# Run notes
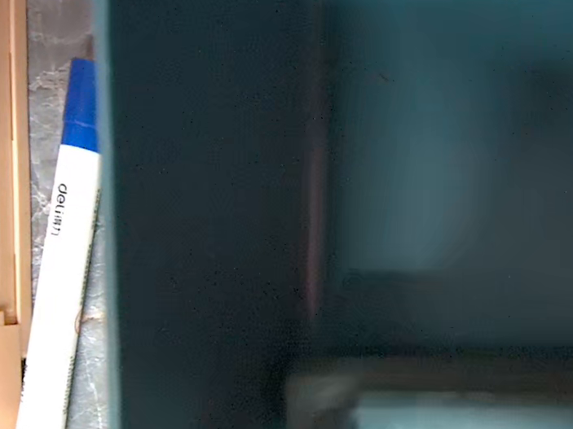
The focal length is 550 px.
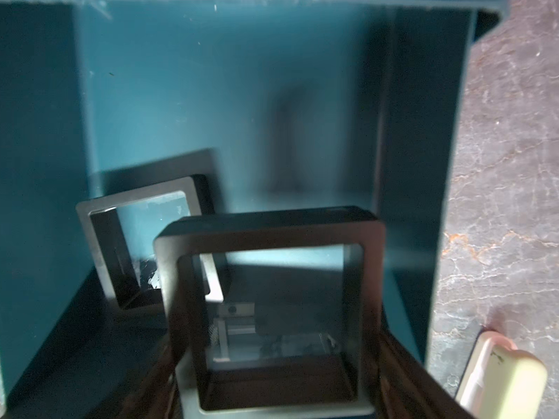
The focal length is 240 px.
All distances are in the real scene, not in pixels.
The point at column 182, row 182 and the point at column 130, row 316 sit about 8.4 cm from each other.
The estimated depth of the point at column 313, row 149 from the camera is 13.9 cm.
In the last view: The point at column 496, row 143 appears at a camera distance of 21.1 cm.
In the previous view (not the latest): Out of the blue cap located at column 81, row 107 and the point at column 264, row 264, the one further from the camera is the blue cap located at column 81, row 107.
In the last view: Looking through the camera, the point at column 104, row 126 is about 13.9 cm away.
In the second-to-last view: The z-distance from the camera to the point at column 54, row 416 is 24.6 cm.
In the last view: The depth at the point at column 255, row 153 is 14.0 cm.
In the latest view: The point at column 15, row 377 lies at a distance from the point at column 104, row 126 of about 12.4 cm.
